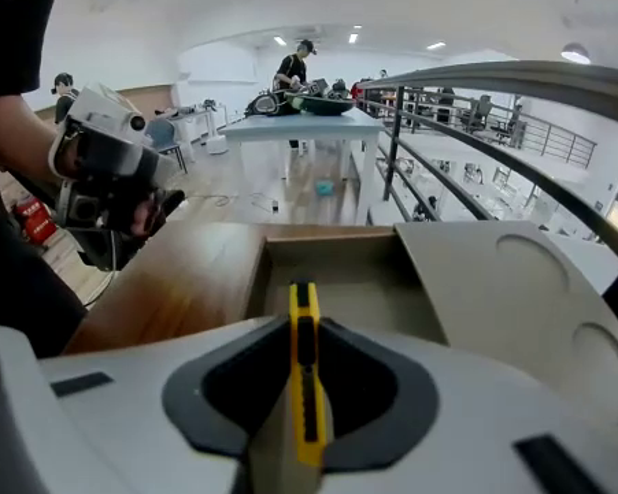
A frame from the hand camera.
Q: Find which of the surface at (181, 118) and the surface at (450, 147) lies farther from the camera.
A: The surface at (450, 147).
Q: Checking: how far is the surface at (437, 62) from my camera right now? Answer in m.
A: 3.54 m.
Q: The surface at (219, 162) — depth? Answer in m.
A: 3.12 m.
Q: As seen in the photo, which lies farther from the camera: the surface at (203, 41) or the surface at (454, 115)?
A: The surface at (454, 115).
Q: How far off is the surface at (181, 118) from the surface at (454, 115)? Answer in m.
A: 5.49 m.
